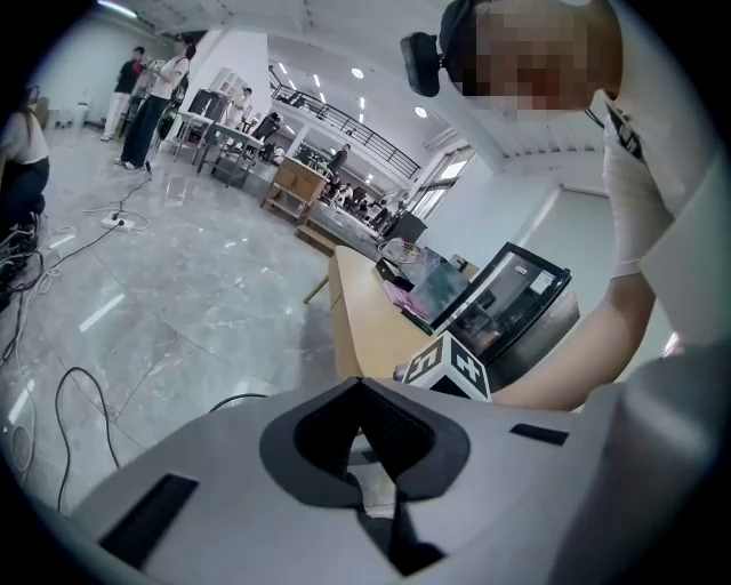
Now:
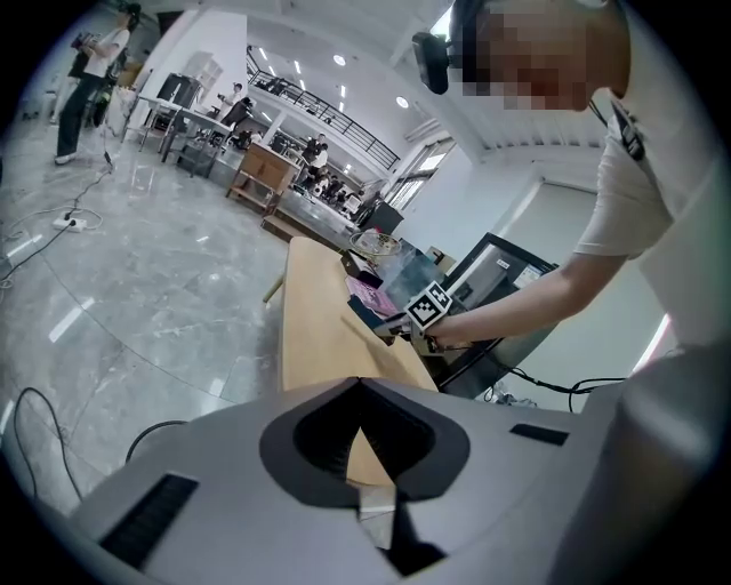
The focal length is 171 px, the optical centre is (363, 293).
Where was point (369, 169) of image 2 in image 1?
[391, 179]
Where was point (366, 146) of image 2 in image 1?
[387, 156]
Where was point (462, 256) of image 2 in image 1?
[484, 264]
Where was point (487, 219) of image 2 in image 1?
[508, 228]
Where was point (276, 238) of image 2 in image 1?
[309, 246]
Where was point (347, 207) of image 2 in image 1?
[370, 216]
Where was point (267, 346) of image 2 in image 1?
[309, 341]
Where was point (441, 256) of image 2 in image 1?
[464, 264]
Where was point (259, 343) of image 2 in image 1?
[302, 338]
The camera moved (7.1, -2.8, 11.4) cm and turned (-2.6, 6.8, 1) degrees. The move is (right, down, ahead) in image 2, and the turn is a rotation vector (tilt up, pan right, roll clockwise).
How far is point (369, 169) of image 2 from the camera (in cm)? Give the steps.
In image 1: (391, 179)
Lens distortion: too large to triangulate
Estimated depth ≈ 640.5 cm
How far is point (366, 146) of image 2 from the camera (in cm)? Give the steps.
In image 1: (387, 156)
Lens distortion: too large to triangulate
Estimated depth ≈ 585.9 cm
